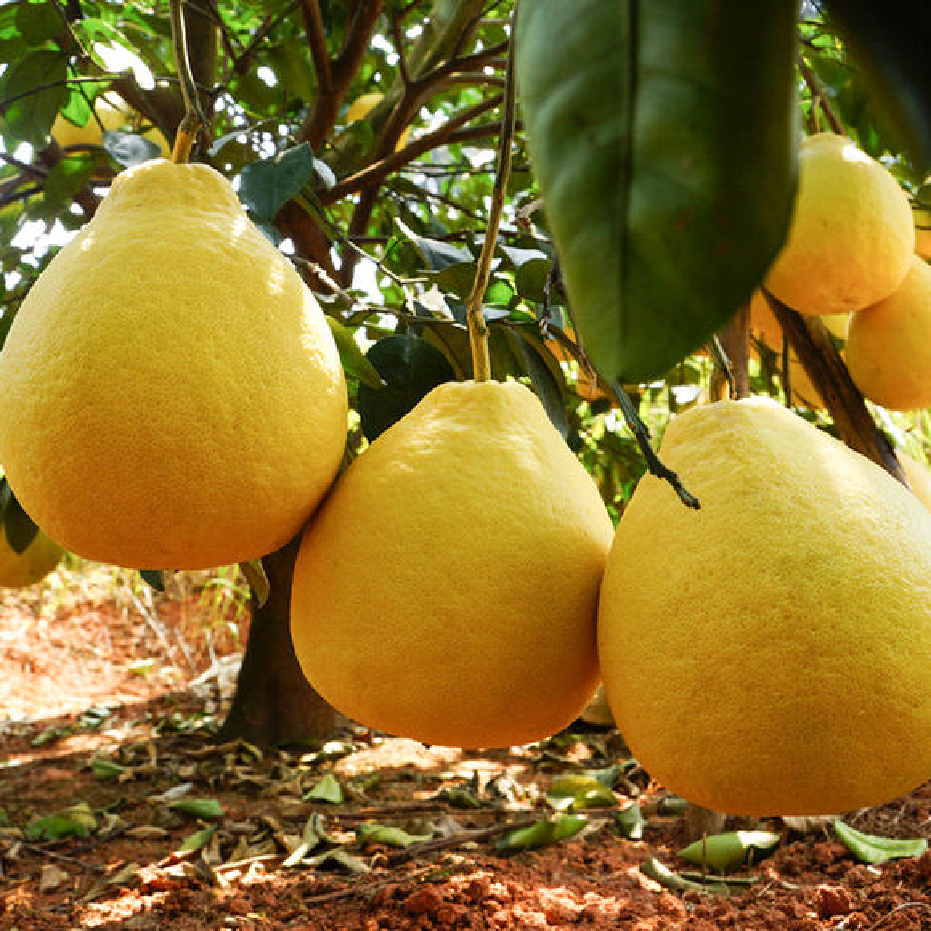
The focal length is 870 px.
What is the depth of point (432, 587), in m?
0.61
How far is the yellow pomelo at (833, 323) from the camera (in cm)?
172.9
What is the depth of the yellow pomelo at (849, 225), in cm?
122.1
